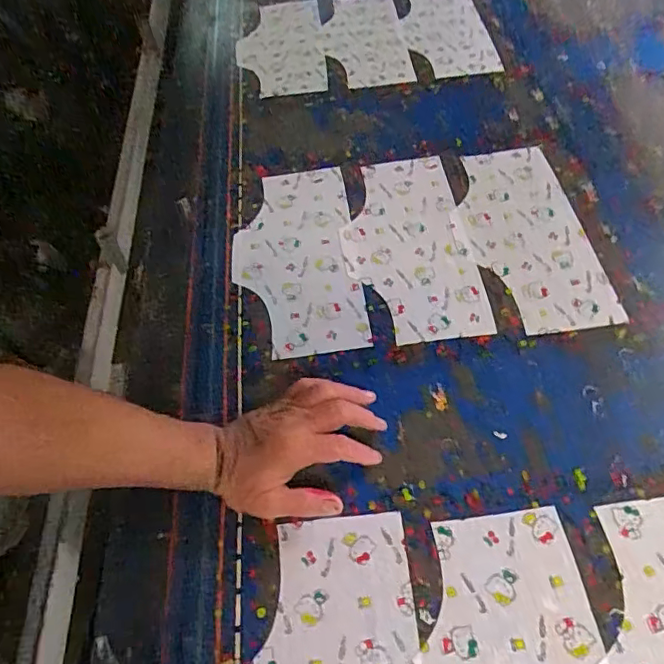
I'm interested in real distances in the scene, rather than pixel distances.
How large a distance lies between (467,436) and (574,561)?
14.0 cm

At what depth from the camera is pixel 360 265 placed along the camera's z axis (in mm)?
709

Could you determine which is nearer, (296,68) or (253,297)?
(253,297)

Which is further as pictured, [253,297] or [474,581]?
[253,297]

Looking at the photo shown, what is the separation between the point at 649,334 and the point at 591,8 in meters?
0.787

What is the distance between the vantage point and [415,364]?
610mm

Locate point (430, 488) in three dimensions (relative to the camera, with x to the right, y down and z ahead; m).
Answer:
(0.092, 0.146, 0.527)

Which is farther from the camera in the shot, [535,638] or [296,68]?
[296,68]

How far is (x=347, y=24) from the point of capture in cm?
113.5

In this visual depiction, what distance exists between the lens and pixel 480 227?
0.731 m

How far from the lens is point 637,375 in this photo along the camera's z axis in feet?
1.901

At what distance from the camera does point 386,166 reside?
82.7cm

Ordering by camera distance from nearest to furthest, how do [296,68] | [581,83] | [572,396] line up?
[572,396], [581,83], [296,68]

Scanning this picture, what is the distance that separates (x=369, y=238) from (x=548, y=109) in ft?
1.264

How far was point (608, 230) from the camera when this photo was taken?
70.2cm

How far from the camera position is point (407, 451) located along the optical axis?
548 millimetres

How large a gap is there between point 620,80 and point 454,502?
79.2 cm

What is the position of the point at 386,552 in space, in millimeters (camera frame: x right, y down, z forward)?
(48, 195, 499)

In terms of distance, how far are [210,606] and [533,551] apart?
285mm

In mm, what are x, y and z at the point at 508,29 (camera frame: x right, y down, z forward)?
(352, -604, 1125)

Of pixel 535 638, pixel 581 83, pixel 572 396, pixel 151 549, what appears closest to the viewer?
pixel 535 638

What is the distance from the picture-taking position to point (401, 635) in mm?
459

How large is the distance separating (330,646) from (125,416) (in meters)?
0.252
